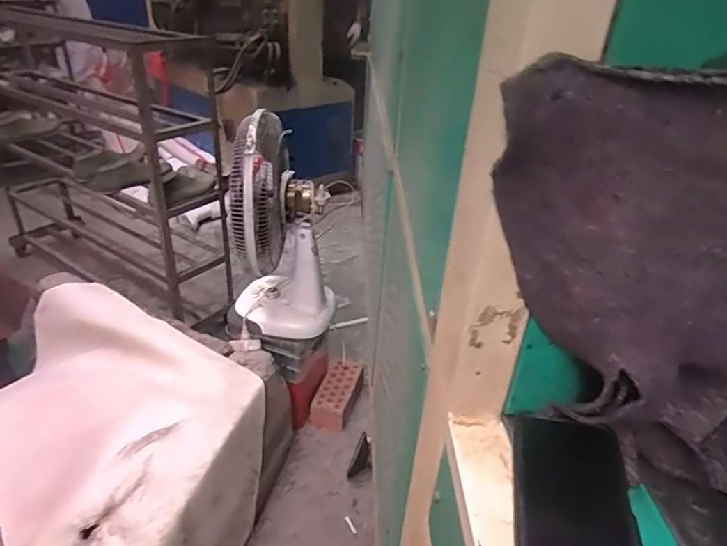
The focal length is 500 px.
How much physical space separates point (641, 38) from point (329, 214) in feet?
8.485

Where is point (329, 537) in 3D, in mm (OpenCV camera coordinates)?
(-85, 663, 1243)

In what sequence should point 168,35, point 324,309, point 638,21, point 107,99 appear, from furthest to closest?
point 107,99, point 168,35, point 324,309, point 638,21

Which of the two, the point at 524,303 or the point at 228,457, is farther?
the point at 228,457

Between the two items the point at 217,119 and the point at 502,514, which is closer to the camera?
the point at 502,514

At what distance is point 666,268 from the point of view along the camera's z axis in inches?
13.01

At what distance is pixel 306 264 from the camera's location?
136.3 centimetres

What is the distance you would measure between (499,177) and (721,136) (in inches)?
5.26

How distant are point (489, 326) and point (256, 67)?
2530 mm

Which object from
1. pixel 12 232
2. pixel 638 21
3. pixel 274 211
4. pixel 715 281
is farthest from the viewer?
pixel 12 232

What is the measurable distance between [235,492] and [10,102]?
204.2 centimetres

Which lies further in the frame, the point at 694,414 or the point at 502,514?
the point at 694,414

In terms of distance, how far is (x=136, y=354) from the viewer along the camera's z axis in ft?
4.489

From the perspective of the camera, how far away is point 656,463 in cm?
42.0

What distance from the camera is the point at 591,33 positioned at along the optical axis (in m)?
0.289

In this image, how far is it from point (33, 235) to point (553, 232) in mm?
2496

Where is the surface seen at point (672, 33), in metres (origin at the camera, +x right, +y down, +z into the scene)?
(0.182, -0.141, 0.292)

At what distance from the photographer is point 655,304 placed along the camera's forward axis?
1.093ft

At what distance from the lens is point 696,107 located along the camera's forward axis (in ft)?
0.981

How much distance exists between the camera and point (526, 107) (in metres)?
0.297

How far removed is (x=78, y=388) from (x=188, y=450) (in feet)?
1.658

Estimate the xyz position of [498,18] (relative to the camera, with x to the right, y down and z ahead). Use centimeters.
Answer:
(9.2, -17.4, 33.8)

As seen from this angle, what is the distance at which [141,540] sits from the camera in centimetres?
87.4
